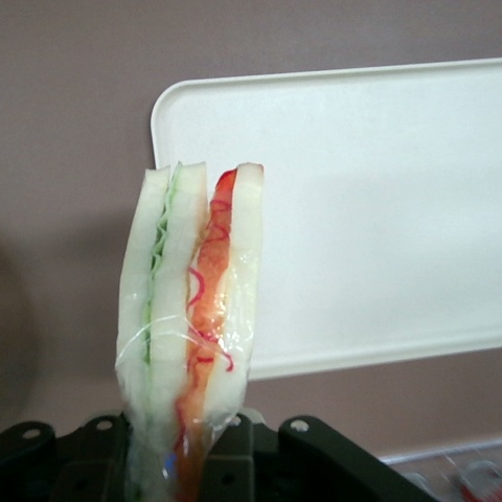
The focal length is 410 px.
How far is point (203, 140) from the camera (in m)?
0.34
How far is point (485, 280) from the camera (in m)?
0.40
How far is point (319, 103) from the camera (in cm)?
34.3
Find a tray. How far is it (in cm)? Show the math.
Position in the image: (390, 210)
Edge pixels: (357, 69), (378, 363)
Apparent size = sqrt((378 - 357)^2 + (363 - 69)^2) = 295 px
Real size: about 27.5 cm
Distance from the camera = focal length * real size / apparent size = 410 * 27.5 / 295 = 38.2 cm
